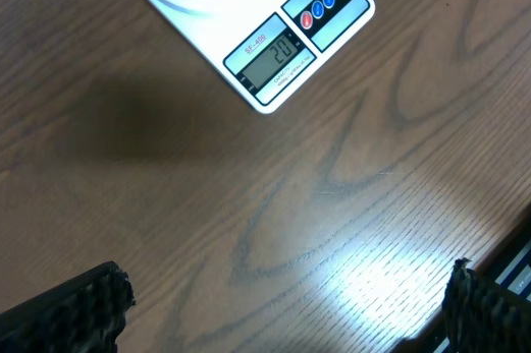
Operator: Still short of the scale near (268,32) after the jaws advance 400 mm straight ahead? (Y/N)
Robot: N
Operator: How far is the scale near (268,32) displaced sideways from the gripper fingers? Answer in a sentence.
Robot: The lateral move that lines the hand up with the scale near (268,32) is 1.9 cm to the left.
